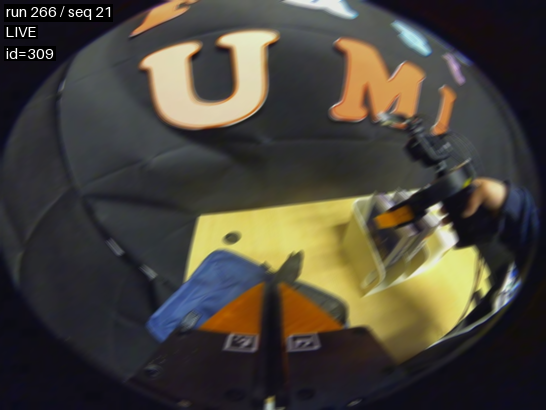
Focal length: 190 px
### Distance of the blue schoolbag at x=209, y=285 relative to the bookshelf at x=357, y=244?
37.3 cm

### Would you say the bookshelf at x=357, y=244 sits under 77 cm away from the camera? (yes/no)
yes

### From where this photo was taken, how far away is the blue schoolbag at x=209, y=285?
33.6 cm

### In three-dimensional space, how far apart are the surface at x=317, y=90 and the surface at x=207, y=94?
25.2 cm

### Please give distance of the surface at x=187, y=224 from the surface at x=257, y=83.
57.7 cm

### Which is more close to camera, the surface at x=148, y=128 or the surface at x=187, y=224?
the surface at x=148, y=128

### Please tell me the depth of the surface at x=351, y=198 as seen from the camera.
67.8 cm

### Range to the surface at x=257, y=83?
31.0 cm

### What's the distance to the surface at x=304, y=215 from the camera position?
63.6 cm

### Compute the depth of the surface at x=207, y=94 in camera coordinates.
31.4 cm

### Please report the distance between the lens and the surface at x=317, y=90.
33.7 cm

